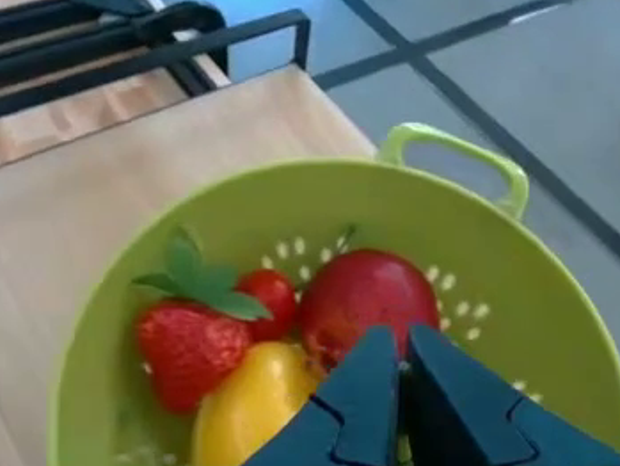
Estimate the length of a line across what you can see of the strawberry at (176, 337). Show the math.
Actual span ≈ 2.8 cm
Edges: (149, 309), (219, 380)
Span in pixels = √((219 − 149)² + (380 − 309)²) = 100 px
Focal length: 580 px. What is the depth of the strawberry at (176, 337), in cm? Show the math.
Distance from the camera = focal length × actual span / span in pixels = 580 × 2.8 / 100 = 16.2 cm
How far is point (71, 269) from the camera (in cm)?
23.1
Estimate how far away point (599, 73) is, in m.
2.06
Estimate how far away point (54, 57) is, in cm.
48.0
